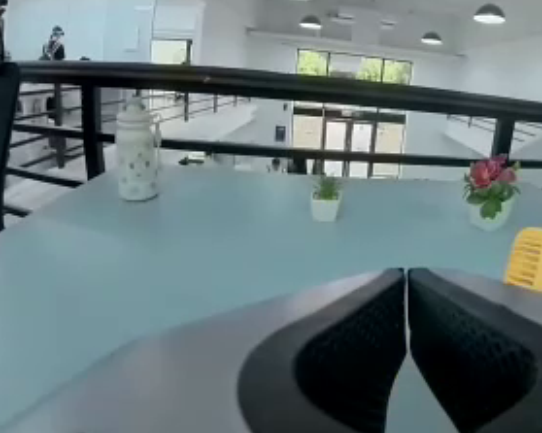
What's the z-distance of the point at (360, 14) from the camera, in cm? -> 484.4 cm.
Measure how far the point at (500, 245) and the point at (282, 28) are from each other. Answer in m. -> 6.899 m.
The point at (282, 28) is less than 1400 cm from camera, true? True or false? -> True.
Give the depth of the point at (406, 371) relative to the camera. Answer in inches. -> 10.6 in.
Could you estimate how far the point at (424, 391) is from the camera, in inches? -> 9.7 in.
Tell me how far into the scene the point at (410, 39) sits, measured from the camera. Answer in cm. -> 498.2 cm.
